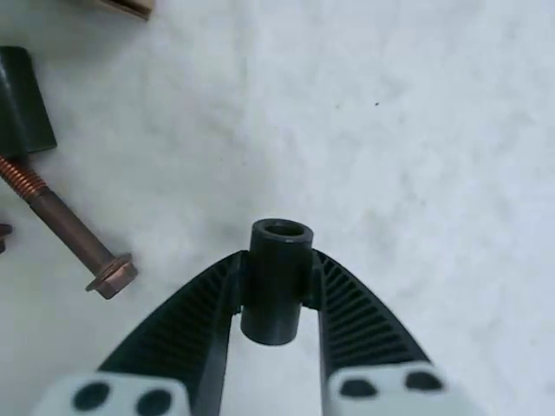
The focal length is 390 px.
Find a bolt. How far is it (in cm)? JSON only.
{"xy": [65, 229], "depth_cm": 13.9}
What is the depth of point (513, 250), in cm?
15.0
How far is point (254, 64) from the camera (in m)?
0.133
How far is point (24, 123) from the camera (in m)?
0.126
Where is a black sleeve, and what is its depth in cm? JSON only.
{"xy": [277, 295], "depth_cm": 11.7}
